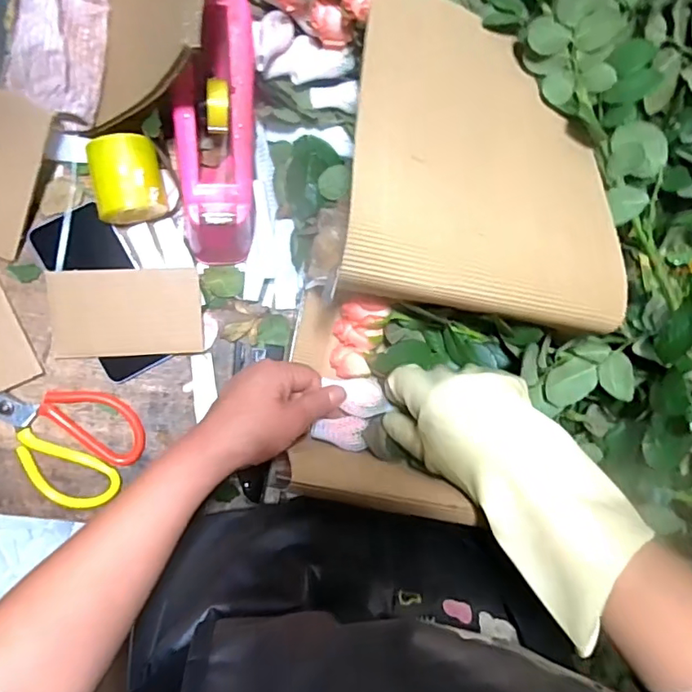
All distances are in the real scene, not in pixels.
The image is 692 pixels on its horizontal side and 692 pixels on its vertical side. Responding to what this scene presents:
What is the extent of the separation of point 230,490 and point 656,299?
42.9cm

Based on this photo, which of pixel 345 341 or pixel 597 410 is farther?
pixel 597 410

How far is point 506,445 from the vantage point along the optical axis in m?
0.372

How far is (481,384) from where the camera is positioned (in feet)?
1.321

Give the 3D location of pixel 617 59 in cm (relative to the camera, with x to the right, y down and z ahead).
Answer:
(22.3, -23.7, 46.6)

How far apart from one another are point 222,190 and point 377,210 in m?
0.153

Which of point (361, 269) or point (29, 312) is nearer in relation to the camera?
point (361, 269)

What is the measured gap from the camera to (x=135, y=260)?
49.7cm

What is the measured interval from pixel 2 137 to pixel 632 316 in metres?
0.560

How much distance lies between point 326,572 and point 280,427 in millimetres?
111

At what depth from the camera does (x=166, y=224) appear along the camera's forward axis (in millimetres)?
500

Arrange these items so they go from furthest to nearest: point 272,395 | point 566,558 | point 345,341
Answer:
point 345,341
point 272,395
point 566,558

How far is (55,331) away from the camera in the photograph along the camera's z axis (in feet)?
1.600

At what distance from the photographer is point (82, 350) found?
19.53 inches

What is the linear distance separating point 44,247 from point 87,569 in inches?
11.78

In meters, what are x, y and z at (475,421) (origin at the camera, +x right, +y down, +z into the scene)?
(0.090, 0.053, 0.385)

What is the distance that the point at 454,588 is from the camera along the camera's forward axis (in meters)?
0.352

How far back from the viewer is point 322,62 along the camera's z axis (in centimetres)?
49.2

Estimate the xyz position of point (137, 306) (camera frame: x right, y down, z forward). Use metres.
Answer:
(-0.198, -0.037, 0.498)

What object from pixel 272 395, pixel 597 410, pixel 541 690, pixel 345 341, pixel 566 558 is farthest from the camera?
pixel 597 410

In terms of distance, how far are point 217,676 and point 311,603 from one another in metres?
0.128

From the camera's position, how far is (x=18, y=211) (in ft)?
1.502
